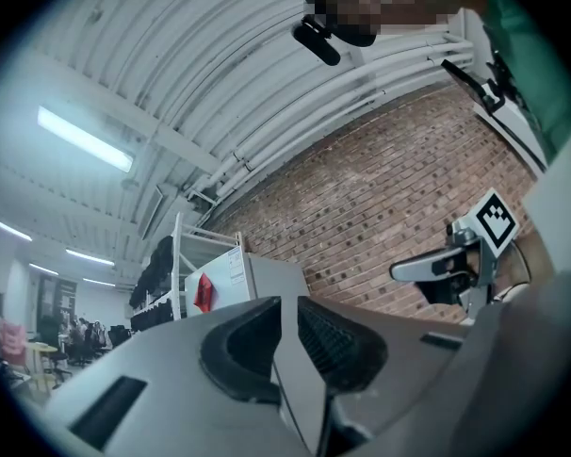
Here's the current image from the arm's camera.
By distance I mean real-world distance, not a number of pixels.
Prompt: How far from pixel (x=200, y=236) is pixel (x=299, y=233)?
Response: Roughly 78.7cm.

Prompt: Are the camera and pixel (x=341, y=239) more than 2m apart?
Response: No.

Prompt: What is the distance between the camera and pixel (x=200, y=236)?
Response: Roughly 102.2cm.

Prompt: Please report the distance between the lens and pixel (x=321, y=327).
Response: Roughly 7.5cm.

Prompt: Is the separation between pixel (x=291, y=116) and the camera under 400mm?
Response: No.

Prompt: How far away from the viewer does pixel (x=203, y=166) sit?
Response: Roughly 135.6cm.

